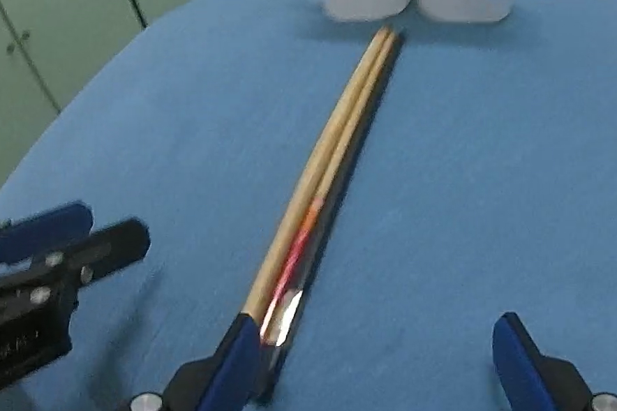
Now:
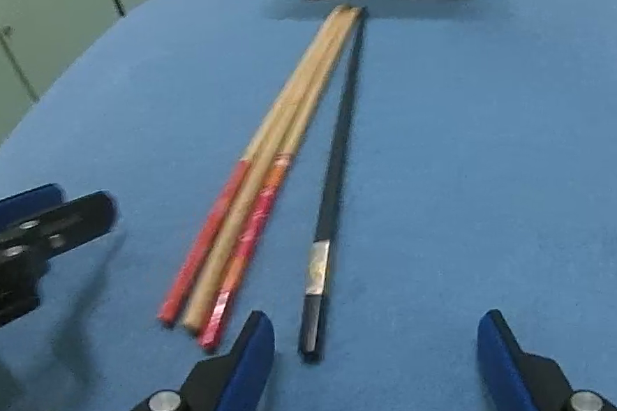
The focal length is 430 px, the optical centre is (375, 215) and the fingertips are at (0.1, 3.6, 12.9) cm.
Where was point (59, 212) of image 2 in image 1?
[87, 243]
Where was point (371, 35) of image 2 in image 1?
[406, 61]
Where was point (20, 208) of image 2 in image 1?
[45, 231]
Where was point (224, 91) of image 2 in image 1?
[256, 118]
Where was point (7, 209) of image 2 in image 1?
[31, 231]
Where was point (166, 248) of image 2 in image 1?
[203, 289]
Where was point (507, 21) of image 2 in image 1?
[542, 48]
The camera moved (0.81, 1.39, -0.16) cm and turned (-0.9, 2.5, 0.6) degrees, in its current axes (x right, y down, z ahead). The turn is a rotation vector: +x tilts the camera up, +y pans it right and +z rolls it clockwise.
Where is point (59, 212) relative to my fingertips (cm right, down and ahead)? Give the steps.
Match in image 1: (87, 243)
Lens distortion: too large to triangulate
Depth by eye ≈ 13.6 cm
Right of the camera ≈ -12.5 cm
Down from the camera ≈ -0.1 cm
From the fingertips = (right, down, depth) − fingertips = (-12.5, -0.1, 13.6) − (0.1, 3.6, 12.9) = (-12.6, -3.7, 0.7) cm
Would closing now pinch that exact spot? no
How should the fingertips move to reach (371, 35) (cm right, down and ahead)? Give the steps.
Match in image 1: (406, 61)
Lens distortion: too large to triangulate
Depth by eye ≈ 25.0 cm
Right of the camera ≈ -0.2 cm
Down from the camera ≈ -11.2 cm
From the fingertips = (right, down, depth) − fingertips = (-0.2, -11.2, 25.0) − (0.1, 3.6, 12.9) = (-0.3, -14.8, 12.1) cm
Would closing now pinch that exact spot? no
